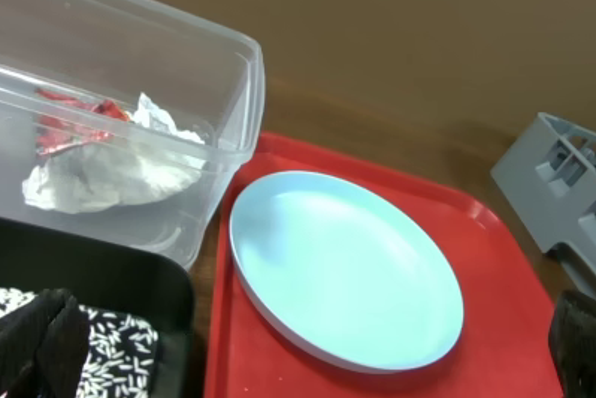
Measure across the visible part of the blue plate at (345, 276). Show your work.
Actual size ~ 18.0 cm
Opposite edges: (236, 202), (451, 346)
Size in the image = sqrt((451 - 236)**2 + (346 - 202)**2) = 259 px
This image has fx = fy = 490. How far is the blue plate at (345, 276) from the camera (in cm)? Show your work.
Depth = focal length * actual size / size in the image = 490 * 18.0 / 259 = 34.1 cm
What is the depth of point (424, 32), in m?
0.614
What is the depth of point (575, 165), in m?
0.533
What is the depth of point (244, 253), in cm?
33.6
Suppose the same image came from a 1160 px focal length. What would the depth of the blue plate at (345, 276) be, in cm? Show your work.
Depth = focal length * actual size / size in the image = 1160 * 18.0 / 259 = 80.6 cm
